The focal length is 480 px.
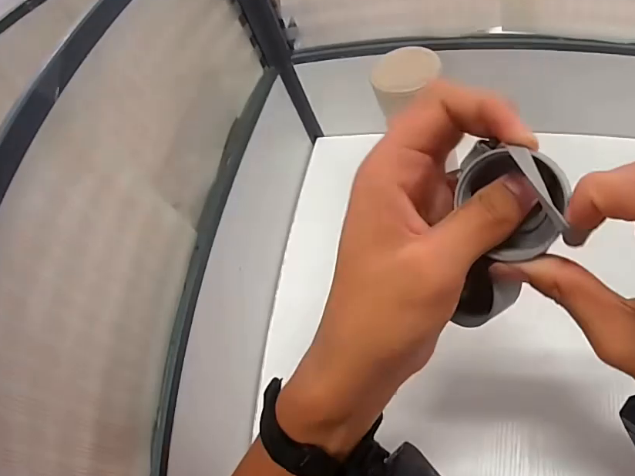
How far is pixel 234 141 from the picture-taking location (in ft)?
1.475

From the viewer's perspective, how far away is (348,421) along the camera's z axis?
218 millimetres

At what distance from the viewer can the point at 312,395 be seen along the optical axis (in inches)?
8.15

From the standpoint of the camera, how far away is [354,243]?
19.4cm

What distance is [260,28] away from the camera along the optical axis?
0.457m

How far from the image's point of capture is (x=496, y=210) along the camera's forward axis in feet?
0.569

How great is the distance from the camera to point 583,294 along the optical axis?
16.4 centimetres

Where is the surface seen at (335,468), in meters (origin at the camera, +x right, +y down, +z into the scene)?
(0.004, 0.120, 0.232)

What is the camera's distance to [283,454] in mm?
237

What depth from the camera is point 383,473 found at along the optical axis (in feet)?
0.725
